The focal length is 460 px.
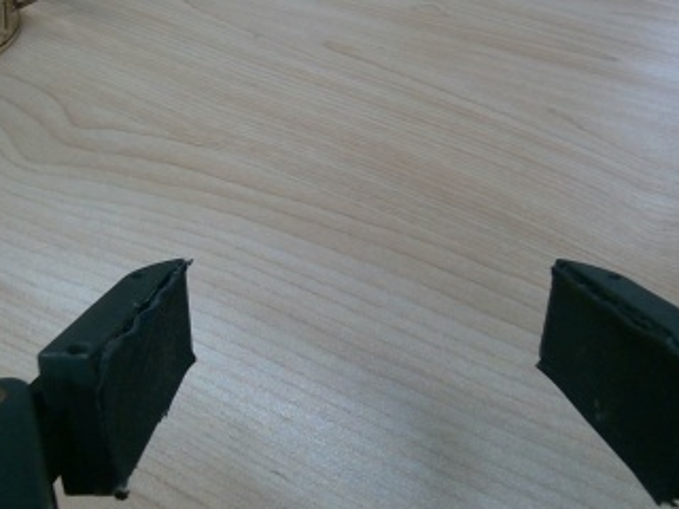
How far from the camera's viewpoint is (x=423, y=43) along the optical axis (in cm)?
24.1

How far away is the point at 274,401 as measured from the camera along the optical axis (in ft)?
0.45

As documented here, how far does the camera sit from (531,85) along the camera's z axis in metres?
0.23

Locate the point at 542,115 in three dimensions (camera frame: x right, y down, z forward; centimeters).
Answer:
(9.3, -6.4, 21.4)

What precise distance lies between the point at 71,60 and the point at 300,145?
0.13m

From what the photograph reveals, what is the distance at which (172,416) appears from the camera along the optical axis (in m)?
0.13

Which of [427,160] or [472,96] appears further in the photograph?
[472,96]

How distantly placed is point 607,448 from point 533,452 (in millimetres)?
22

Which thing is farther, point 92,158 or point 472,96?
point 472,96

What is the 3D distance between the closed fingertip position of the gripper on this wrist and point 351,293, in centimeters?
4.6

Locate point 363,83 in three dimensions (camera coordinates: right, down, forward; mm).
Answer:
(12, -82, 221)

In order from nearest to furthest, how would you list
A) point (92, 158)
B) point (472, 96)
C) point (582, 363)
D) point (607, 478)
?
1. point (582, 363)
2. point (607, 478)
3. point (92, 158)
4. point (472, 96)

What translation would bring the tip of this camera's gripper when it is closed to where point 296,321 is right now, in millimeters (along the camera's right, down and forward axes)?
(-20, 14, 39)

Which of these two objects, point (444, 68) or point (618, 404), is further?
point (444, 68)

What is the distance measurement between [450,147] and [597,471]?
0.427ft

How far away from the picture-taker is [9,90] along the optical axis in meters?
0.21

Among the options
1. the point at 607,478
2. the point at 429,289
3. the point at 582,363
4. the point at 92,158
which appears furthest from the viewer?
the point at 92,158

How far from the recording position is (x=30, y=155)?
0.612 ft

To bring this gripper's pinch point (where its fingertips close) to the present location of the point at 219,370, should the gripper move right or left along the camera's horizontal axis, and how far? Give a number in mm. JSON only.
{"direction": "left", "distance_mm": 43}

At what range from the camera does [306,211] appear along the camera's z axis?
6.98 inches

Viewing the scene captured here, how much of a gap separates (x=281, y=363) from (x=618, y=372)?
0.307ft

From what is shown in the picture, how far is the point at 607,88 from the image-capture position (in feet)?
0.75

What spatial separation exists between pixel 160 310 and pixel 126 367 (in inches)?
0.52

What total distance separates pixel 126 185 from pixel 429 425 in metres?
0.14

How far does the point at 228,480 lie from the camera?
12.5 centimetres

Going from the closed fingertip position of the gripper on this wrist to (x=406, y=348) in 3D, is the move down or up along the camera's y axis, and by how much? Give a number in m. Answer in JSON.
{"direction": "down", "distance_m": 0.022}

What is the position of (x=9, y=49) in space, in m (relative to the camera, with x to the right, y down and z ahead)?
(-0.166, -0.103, 0.224)
